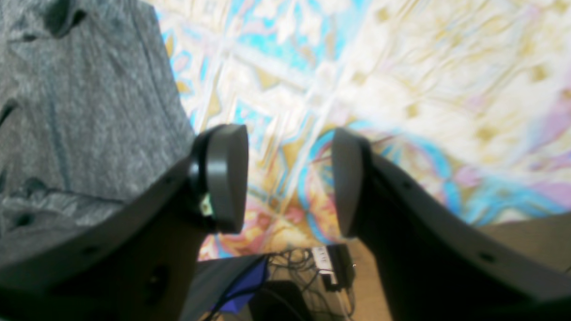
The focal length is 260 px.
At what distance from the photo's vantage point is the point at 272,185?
177 millimetres

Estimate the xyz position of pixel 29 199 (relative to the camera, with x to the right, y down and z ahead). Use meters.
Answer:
(-0.318, 0.048, 0.317)

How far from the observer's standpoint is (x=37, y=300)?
0.131 feet

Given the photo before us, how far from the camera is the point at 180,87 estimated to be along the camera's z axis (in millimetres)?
196

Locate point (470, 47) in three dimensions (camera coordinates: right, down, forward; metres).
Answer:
(0.087, -0.053, 0.120)

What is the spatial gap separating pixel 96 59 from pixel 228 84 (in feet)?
0.452

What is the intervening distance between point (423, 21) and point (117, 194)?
0.279 m

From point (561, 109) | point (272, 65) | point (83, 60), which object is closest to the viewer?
point (561, 109)

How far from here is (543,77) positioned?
113 mm

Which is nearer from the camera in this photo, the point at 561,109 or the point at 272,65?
the point at 561,109

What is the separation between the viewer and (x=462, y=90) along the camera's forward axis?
124 mm

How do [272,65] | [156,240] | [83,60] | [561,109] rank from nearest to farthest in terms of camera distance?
[156,240] → [561,109] → [272,65] → [83,60]

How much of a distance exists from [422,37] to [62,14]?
291 mm

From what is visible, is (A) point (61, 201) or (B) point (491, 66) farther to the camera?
(A) point (61, 201)

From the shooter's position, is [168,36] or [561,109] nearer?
[561,109]

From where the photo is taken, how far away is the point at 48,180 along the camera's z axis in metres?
0.292

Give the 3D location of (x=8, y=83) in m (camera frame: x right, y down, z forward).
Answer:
(-0.341, -0.095, 0.312)

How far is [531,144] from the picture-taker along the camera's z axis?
0.386 feet

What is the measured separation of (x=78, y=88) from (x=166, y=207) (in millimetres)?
249

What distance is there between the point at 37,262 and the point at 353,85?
0.142 meters

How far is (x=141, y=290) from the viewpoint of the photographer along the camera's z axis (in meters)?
0.063

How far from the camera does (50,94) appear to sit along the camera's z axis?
0.880 ft

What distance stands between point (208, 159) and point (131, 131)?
18.1 centimetres
